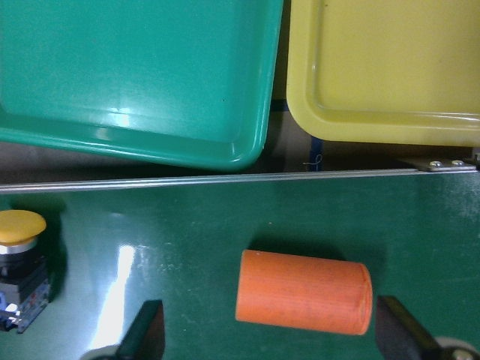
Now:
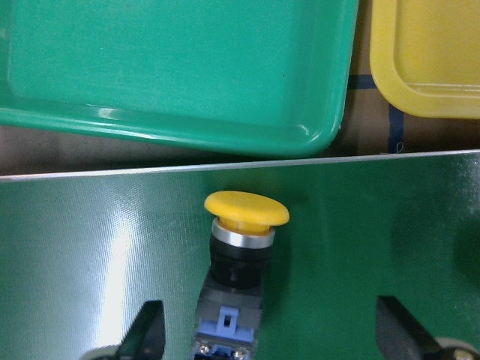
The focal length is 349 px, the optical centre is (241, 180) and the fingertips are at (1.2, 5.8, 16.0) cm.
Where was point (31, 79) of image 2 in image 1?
[20, 99]
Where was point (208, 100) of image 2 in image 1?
[163, 119]
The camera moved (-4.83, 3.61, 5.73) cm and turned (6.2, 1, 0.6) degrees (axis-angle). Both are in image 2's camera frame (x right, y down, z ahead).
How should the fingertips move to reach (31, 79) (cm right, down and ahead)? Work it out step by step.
Same point in image 1: (20, 99)
Lens distortion: small
Corrected for the turn = (20, 99) rotated by (-6.2, -1, -0.6) degrees = (15, 140)
Disparity in y = 140 − 79 = 61 px
Pixels from centre = 140 − 180 = -40 px
Depth = (focal length × move down − pixels from centre × move ahead) ÷ disparity = (349 × 3.61 − (-40) × 5.73) ÷ 61 = (1259.89 − (-229.2)) ÷ 61 = 1489.09 ÷ 61 = 24.4 cm
Right of the camera = (x − centre x) × depth ÷ focal length = (31 − 241) × 24.4 ÷ 349 = -14.7 cm
Down from the camera = (y − centre y) × depth ÷ focal length = (79 − 180) × 24.4 ÷ 349 = -7.1 cm
From the fingertips = (right, down, depth) − fingertips = (-14.7, -7.1, 24.4) − (1.2, 5.8, 16.0) = (-15.9, -12.9, 8.4) cm
Is that point where the fingertips would close? no
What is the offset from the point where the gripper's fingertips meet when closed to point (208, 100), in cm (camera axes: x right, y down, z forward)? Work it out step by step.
Same point in image 1: (163, 119)
Lens distortion: small
Corrected for the turn = (163, 119) rotated by (-6.2, -1, -0.6) degrees = (157, 158)
Disparity in y = 158 − 100 = 58 px
Pixels from centre = 158 − 180 = -22 px
Depth = (focal length × move down − pixels from centre × move ahead) ÷ disparity = (349 × 3.61 − (-22) × 5.73) ÷ 58 = (1259.89 − (-126.06)) ÷ 58 = 1385.95 ÷ 58 = 23.9 cm
Right of the camera = (x − centre x) × depth ÷ focal length = (208 − 241) × 23.9 ÷ 349 = -2.3 cm
Down from the camera = (y − centre y) × depth ÷ focal length = (100 − 180) × 23.9 ÷ 349 = -5.5 cm
From the fingertips = (right, down, depth) − fingertips = (-2.3, -5.5, 23.9) − (1.2, 5.8, 16.0) = (-3.5, -11.3, 7.9) cm
Is that point where the fingertips would close? no
